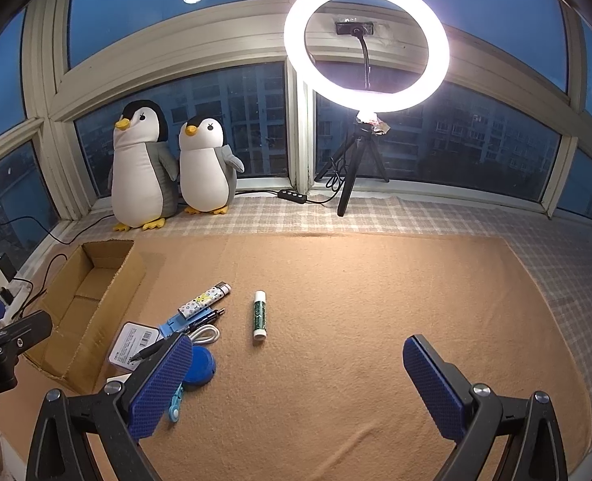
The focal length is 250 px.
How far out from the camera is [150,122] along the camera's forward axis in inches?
17.15

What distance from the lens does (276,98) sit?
499 millimetres

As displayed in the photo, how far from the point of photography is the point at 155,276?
1.263 feet

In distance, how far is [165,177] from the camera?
1.651ft

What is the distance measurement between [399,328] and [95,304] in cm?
49.0

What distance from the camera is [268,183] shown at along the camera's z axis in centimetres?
60.8

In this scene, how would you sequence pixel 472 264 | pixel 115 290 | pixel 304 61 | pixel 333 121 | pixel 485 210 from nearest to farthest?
pixel 115 290 < pixel 304 61 < pixel 472 264 < pixel 333 121 < pixel 485 210

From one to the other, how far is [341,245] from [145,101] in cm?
53.2

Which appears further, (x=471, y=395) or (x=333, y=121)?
(x=333, y=121)

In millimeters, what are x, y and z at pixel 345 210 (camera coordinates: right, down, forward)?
(102, -64, 513)

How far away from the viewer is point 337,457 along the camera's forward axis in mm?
175

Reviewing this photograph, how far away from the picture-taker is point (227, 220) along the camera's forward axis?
516mm

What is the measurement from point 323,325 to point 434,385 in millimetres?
246

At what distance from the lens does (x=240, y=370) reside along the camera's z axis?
259 millimetres

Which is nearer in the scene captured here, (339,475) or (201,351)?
(339,475)

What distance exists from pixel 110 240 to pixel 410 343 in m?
0.476

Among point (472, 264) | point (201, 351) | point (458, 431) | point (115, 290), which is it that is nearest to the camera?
point (458, 431)

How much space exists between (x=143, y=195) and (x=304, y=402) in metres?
0.507

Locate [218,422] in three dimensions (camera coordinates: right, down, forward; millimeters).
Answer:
(-85, 192, 206)

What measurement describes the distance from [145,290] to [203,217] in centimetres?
22.4

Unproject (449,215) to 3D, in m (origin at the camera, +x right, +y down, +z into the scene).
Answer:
(0.367, -0.067, 0.520)

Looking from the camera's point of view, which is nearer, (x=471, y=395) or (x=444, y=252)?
(x=471, y=395)

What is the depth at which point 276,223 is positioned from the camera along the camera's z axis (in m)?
0.499
